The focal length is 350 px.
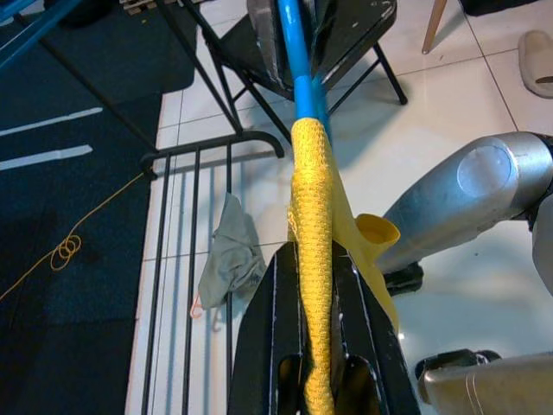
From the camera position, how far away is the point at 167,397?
95.1 centimetres

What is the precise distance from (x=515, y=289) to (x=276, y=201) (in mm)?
691

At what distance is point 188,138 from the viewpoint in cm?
135.4

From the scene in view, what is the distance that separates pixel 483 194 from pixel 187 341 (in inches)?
31.89

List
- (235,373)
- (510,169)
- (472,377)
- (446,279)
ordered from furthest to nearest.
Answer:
(446,279)
(472,377)
(510,169)
(235,373)

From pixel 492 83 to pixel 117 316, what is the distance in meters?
1.420

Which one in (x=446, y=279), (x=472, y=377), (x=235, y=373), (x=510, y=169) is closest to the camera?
(x=235, y=373)

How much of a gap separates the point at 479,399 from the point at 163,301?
34.88 inches

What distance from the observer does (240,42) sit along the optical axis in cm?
90.7

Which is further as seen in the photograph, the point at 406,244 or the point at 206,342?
the point at 206,342

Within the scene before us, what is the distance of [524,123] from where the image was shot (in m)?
1.074

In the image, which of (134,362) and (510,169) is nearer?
(510,169)

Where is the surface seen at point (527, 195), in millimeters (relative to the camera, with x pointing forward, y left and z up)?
(325, -228, 10)

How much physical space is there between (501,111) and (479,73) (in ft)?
0.555

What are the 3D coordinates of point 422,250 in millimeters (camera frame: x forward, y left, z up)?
(455, -182, -56)

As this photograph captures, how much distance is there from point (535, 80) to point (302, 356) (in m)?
1.370

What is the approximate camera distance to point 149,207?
1242mm

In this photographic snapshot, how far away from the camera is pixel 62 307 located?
1148 millimetres

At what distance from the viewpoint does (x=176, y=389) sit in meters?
0.955

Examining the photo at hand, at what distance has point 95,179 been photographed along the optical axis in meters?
1.350

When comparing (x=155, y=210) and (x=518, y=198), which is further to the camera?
(x=155, y=210)

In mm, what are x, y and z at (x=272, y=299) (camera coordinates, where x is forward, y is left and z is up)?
(77, 2, -20)

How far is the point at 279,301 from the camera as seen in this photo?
77 millimetres
